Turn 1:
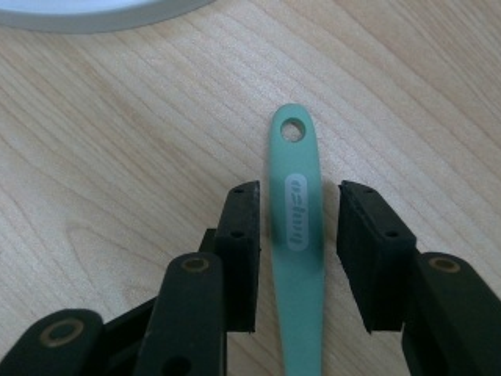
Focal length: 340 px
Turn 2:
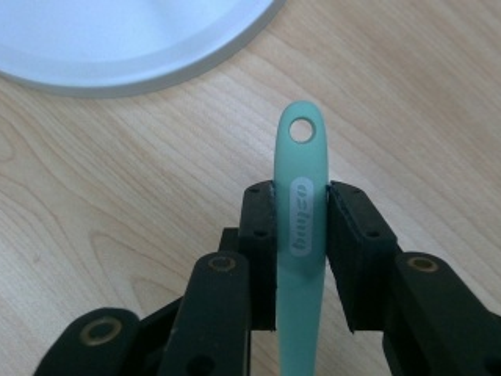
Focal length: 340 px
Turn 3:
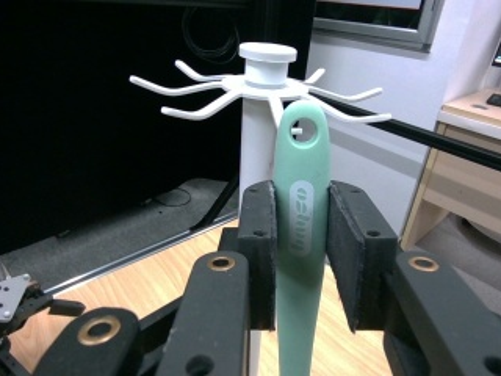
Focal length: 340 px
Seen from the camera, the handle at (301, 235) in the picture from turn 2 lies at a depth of 0.106 metres.
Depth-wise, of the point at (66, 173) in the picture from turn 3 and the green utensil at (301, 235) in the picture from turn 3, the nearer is the green utensil at (301, 235) in the picture from turn 3.
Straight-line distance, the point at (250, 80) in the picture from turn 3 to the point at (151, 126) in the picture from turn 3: 1.493 metres.
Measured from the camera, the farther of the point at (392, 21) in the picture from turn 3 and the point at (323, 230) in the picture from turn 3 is the point at (392, 21) in the picture from turn 3.
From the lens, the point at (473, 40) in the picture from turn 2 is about 0.164 metres away.
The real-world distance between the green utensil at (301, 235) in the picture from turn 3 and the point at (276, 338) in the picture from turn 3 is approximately 0.455 metres.
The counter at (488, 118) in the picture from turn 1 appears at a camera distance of 0.112 metres.
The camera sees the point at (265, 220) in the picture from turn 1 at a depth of 0.101 metres.
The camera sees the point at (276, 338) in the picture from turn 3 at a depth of 0.511 metres.
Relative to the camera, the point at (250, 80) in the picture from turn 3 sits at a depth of 0.152 metres.
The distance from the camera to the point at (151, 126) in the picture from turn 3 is 1.559 metres.
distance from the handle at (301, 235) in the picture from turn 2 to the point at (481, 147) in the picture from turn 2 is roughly 0.114 metres
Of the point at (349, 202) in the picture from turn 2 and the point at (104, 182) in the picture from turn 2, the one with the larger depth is the point at (104, 182) in the picture from turn 2.
